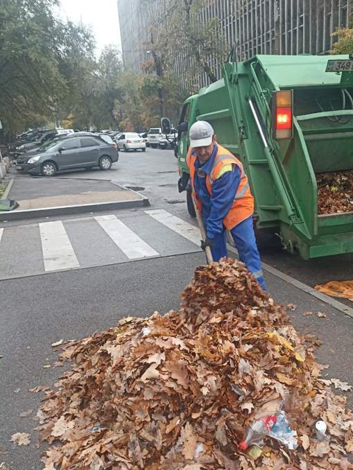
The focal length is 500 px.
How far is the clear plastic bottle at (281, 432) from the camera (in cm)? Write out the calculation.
Opposite edges: (276, 413), (297, 448)
Physical size ≈ 24.6 cm
Apparent size = √((297 - 276)² + (448 - 413)²) = 41 px
Distance = focal length · physical size / apparent size = 500 · 24.6 / 41 = 300.0 cm
